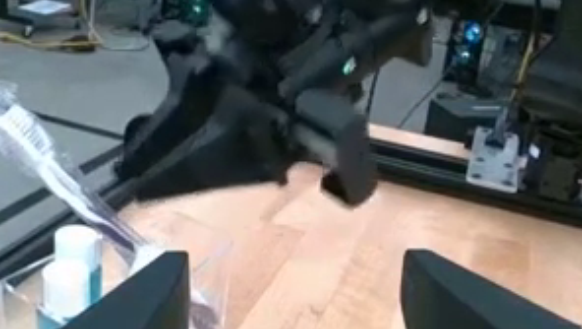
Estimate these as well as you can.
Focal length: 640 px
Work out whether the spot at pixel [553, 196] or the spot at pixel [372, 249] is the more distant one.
The spot at pixel [553, 196].

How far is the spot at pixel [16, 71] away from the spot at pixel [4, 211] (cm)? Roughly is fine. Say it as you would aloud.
One hundred sixty-six centimetres.

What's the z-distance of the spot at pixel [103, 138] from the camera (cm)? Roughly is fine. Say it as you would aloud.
Two hundred eighty-four centimetres.

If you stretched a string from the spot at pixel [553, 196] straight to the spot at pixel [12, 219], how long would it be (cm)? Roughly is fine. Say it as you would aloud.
One hundred ninety centimetres.

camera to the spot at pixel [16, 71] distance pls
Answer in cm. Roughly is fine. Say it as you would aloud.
Three hundred fifty-five centimetres.

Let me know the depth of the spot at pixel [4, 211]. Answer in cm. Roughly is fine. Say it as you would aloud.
Two hundred seventeen centimetres.

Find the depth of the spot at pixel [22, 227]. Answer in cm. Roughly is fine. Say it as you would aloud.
Two hundred eight centimetres.

